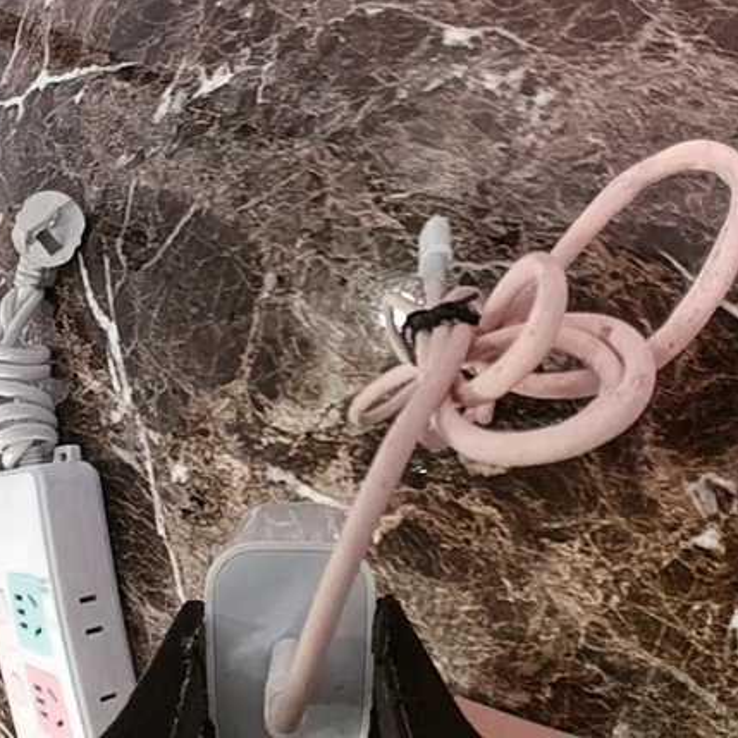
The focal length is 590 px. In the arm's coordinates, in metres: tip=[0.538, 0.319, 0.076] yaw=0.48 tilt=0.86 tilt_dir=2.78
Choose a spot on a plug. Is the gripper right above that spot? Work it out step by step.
Plug: at (49, 231)
Spot straight below the gripper: (289, 625)
Offset right in the image ≈ -0.157 m
Offset up in the image ≈ 0.113 m
Image right, in the arm's axes = (cos(yaw), sin(yaw)) = (cos(0.48), sin(0.48)) = (0.887, 0.462)
Image up, in the arm's axes = (-sin(yaw), cos(yaw)) = (-0.462, 0.887)
Move = offset right · image right + offset up · image up = -0.157 · (0.887, 0.462) + 0.113 · (-0.462, 0.887) = (-0.191, 0.028) m
Goal = tip + move = (0.538, 0.319) + (-0.191, 0.028) = (0.347, 0.347) m
Length of the move = √((-0.191)² + 0.028²) = 0.193 m
Lined up (within 0.02 m)? 0.193 ≥ 0.02, so no
